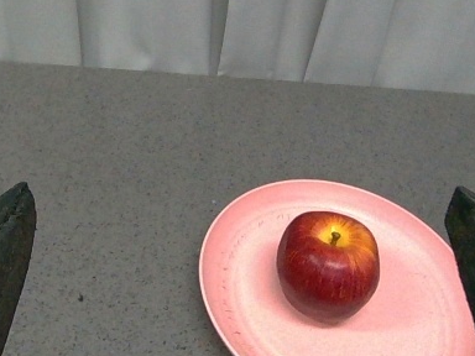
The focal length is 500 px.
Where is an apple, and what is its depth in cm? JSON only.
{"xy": [328, 251], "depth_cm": 36.2}
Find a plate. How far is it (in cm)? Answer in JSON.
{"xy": [410, 345], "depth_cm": 37.6}
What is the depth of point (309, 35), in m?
0.695
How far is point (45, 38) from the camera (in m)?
0.713
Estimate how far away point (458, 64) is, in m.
0.712
